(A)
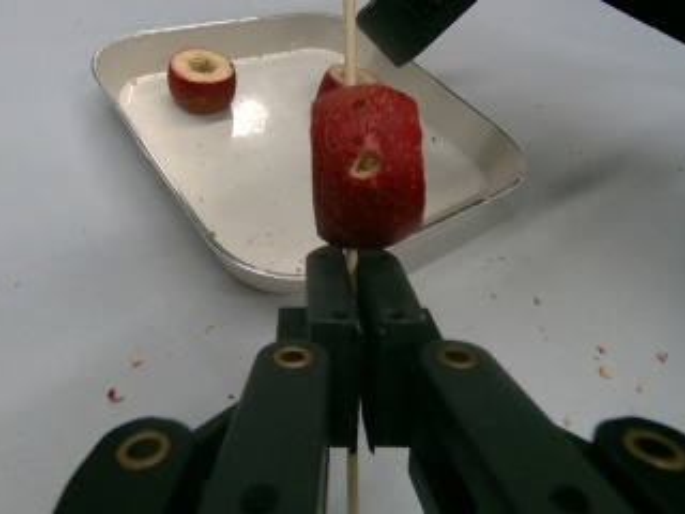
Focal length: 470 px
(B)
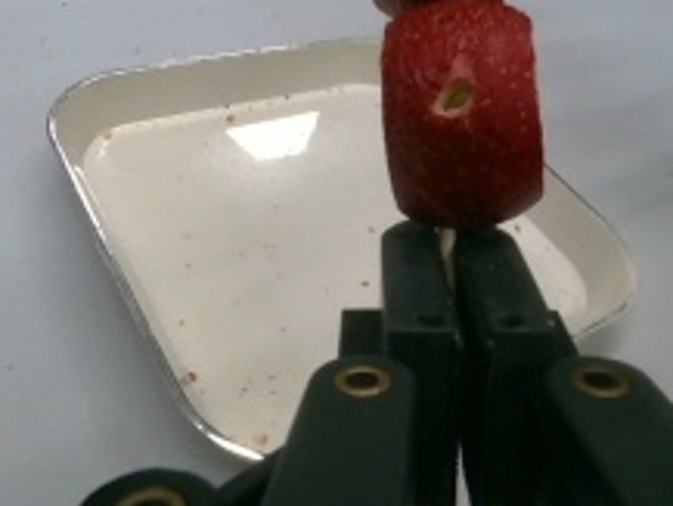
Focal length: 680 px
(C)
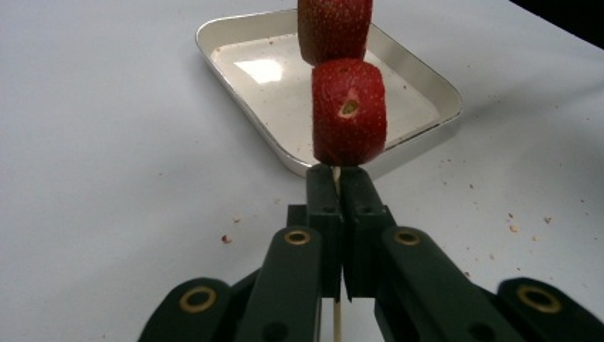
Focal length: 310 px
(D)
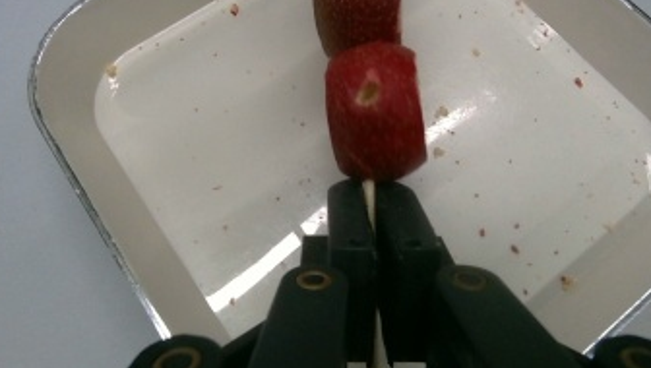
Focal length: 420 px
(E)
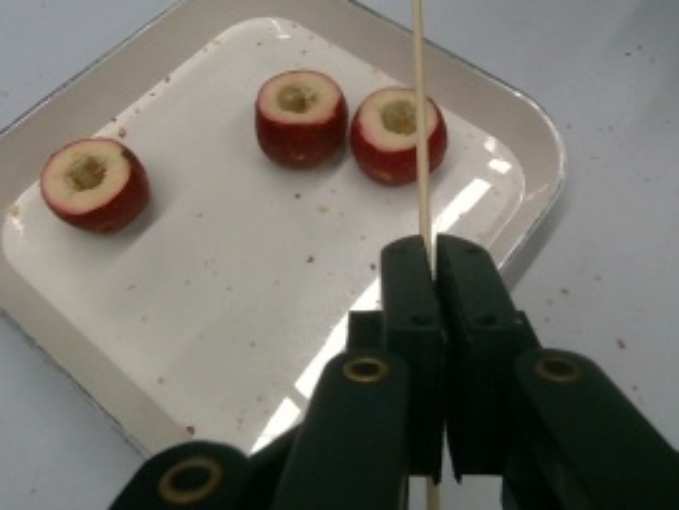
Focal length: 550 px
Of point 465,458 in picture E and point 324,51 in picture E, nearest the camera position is point 465,458 in picture E.
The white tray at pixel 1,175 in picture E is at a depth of 18.2 cm.
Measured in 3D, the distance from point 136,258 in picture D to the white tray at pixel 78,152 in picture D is 3.5 cm.
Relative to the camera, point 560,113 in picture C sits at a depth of 27.2 cm.
